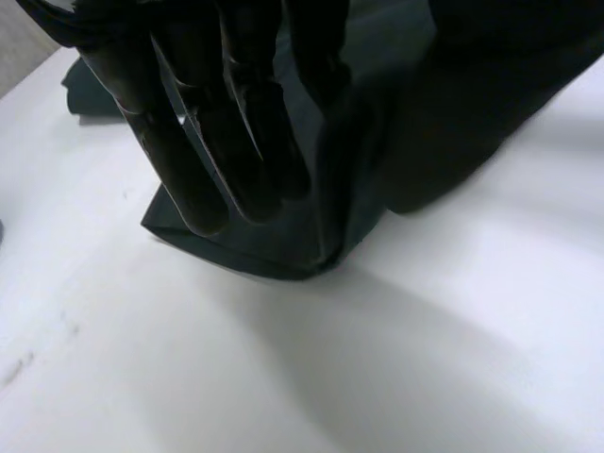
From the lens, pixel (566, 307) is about 170 millimetres away.
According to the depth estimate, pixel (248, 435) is 185 millimetres from the camera.
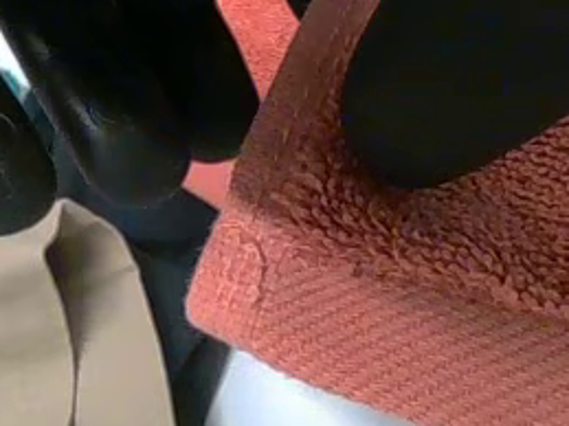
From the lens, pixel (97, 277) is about 247 millimetres away.
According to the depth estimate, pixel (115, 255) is 247 millimetres from the camera.
